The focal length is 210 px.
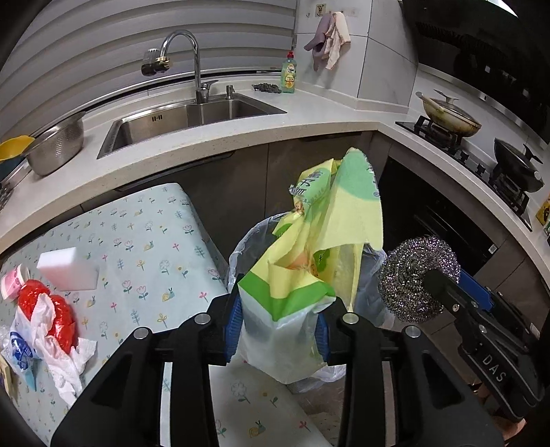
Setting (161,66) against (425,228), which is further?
(425,228)

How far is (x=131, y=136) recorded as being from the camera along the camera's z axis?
664 millimetres

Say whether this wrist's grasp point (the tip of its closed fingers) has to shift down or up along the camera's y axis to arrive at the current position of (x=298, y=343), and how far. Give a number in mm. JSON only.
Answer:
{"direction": "down", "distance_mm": 23}

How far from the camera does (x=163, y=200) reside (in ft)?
1.217

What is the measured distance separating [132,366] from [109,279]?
28.3cm

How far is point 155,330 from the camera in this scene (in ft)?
0.659

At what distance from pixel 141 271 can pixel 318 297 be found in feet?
0.899

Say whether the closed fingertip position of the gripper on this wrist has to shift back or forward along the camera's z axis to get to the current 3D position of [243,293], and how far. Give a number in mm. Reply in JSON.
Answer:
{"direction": "back", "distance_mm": 30}

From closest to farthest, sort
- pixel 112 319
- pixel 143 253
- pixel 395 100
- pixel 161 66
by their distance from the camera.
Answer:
1. pixel 112 319
2. pixel 143 253
3. pixel 161 66
4. pixel 395 100

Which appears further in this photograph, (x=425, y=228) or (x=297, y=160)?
(x=425, y=228)

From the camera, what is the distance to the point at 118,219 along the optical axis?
32.6 centimetres

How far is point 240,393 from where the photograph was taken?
0.164 meters

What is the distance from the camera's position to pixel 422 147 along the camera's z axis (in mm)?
588

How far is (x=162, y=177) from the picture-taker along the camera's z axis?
416mm

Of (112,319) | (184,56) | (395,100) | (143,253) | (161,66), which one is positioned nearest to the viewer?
(112,319)

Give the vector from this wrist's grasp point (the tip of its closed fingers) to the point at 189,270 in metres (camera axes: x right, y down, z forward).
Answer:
(-0.118, 0.029, 0.138)

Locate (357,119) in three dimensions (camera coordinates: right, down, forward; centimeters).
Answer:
(29.8, -38.1, 66.7)

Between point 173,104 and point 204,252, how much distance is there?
2.555 ft

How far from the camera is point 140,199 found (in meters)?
0.369

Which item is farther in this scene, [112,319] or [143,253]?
[143,253]

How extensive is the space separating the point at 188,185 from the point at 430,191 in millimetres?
813

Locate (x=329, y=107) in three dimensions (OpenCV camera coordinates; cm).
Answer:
(21.3, -45.7, 73.1)

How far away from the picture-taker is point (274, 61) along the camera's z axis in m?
0.909

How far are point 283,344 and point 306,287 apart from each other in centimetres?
3.1

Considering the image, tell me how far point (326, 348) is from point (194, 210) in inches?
14.23

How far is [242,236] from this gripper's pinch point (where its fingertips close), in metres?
0.604

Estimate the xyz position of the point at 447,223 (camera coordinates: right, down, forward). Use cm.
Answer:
(65.1, -0.1, 60.9)
